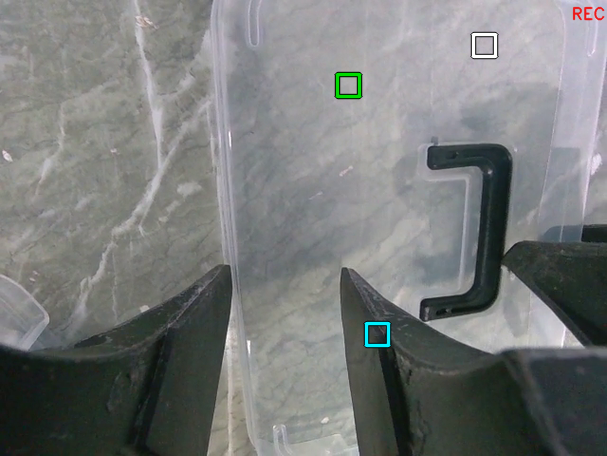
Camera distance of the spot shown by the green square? ~6.1 inches
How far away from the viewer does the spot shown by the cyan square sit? ~3.4 inches
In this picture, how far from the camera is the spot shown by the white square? ~6.6 inches
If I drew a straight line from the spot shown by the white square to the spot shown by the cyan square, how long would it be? ~5.9 inches
